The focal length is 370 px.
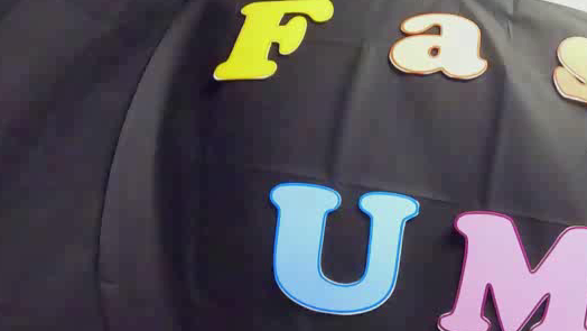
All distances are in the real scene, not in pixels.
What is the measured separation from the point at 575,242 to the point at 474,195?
0.240m

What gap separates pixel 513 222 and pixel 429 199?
181 mm

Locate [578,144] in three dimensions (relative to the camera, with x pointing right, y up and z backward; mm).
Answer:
(589, 88, -589)

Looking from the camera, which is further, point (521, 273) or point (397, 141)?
point (397, 141)

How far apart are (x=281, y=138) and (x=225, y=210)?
227 mm

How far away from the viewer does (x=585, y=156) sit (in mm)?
575

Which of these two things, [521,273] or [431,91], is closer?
[521,273]

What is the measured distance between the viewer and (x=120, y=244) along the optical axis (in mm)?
806

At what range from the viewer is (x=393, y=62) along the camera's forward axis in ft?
2.623

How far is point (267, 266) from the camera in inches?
30.22

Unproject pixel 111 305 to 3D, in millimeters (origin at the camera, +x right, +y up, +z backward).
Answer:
(-482, -341, -752)

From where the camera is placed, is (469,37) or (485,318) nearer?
(485,318)

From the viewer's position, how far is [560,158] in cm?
59.2

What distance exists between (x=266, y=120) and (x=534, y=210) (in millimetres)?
636

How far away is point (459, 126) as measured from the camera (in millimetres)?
702

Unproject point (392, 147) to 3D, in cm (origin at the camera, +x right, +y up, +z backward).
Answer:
(20.6, 4.6, -74.0)

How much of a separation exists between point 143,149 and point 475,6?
954 mm

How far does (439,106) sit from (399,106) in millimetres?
89

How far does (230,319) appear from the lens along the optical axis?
0.783m

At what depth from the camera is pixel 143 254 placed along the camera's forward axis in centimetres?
84.0

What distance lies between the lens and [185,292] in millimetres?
841
